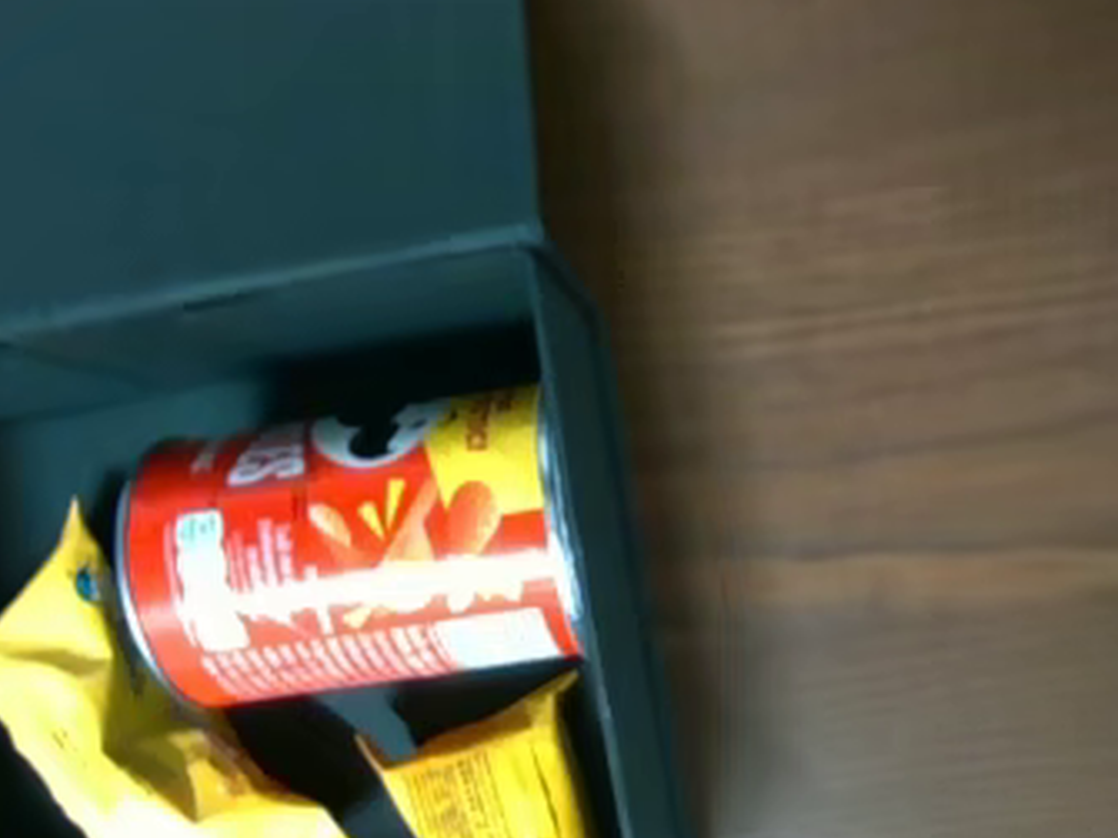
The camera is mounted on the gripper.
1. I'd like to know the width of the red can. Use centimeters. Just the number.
6.2
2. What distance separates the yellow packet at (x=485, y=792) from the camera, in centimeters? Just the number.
27.4
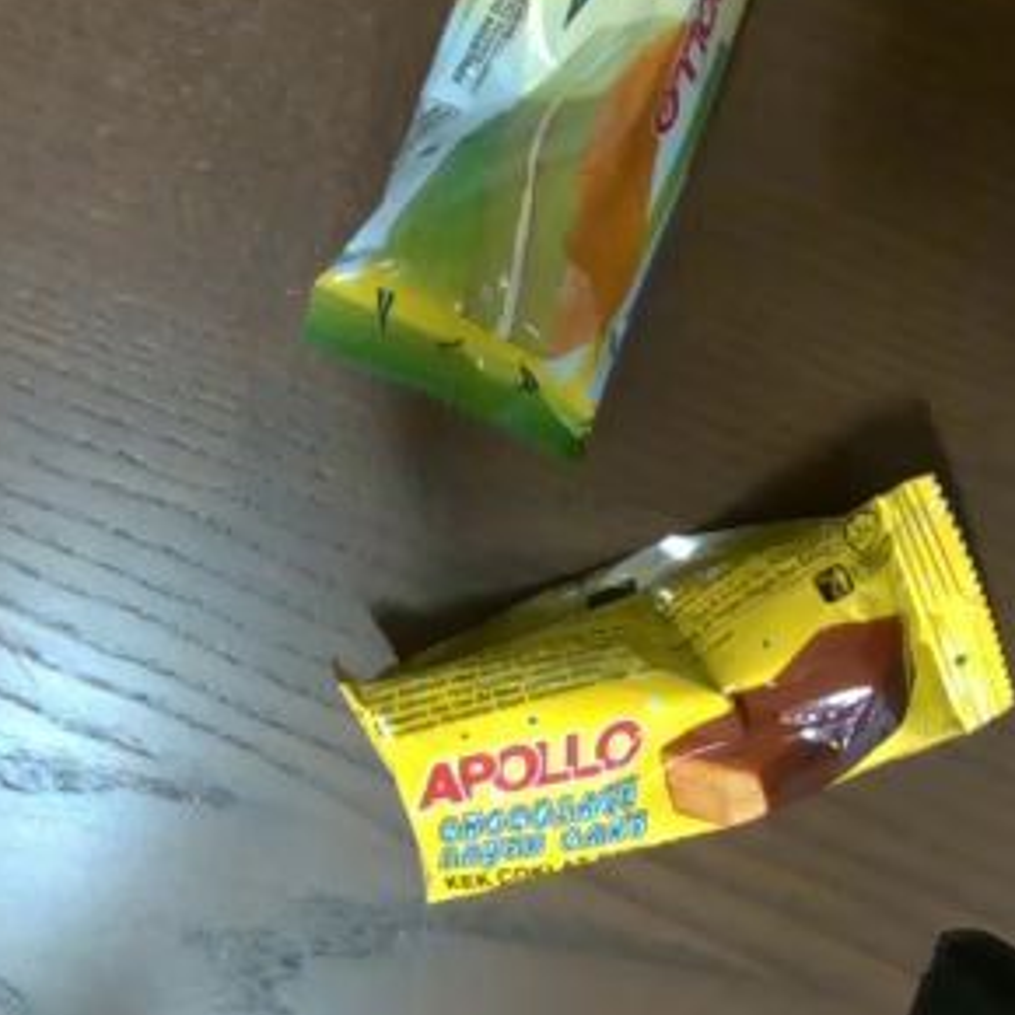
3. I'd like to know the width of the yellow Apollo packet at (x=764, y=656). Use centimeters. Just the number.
5.1
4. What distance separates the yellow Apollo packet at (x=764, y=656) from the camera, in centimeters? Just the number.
19.1
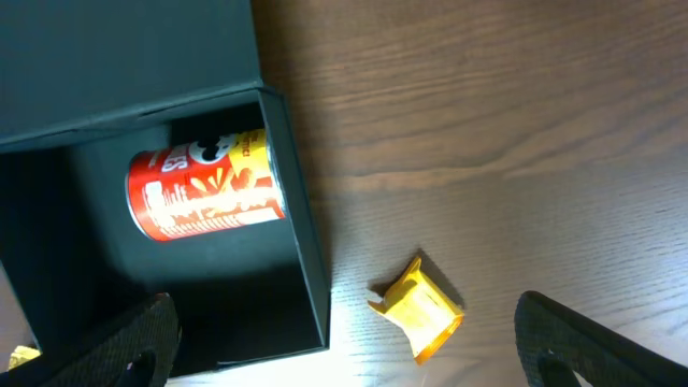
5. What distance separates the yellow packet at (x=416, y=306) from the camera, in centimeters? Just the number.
29.3
